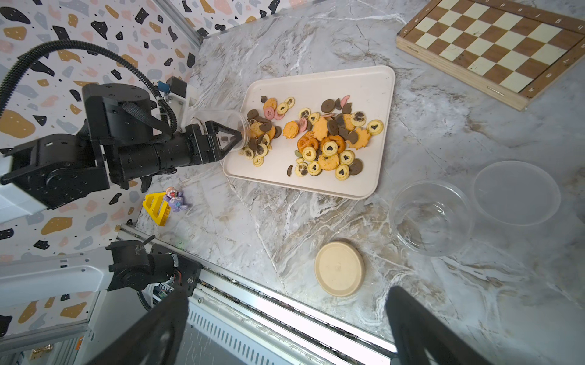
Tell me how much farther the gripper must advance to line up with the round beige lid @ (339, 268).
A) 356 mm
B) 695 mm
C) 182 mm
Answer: C
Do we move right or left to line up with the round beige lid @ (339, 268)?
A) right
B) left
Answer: A
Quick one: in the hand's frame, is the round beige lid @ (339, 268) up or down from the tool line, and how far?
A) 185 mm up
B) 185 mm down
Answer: B
